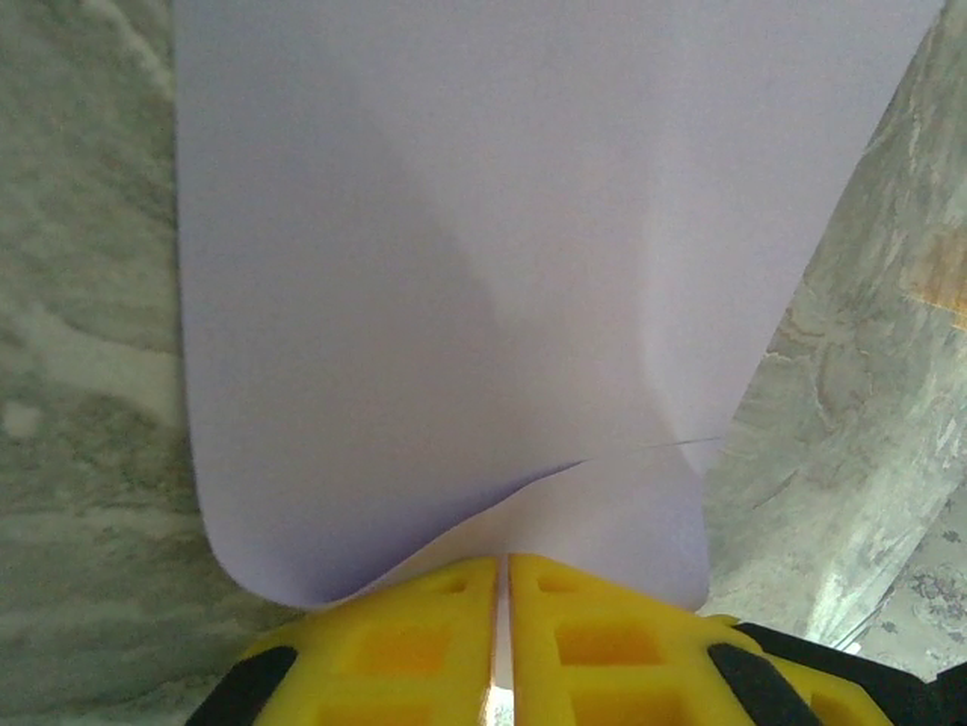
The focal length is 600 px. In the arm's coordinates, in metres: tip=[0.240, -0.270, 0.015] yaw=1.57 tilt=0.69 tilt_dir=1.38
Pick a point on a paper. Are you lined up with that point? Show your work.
Paper: at (499, 241)
Where the gripper would land if it went straight down: (491, 578)
Offset right in the picture: about 0.001 m
Offset up in the picture: about 0.056 m
Picture right, in the arm's axes = (cos(yaw), sin(yaw)) = (cos(1.57), sin(1.57)) = (0.001, 1.000)
Picture up, in the arm's axes = (-sin(yaw), cos(yaw)) = (-1.000, 0.001)
Move = offset right * picture right + offset up * picture up = 0.001 * (0.001, 1.000) + 0.056 * (-1.000, 0.001) = (-0.056, 0.001) m
Target = tip + move = (0.240, -0.270) + (-0.056, 0.001) = (0.184, -0.269) m
Length of the move = sqrt((-0.056)^2 + 0.001^2) = 0.056 m
Lined up (within 0.02 m)? 0.056 >= 0.02, so no
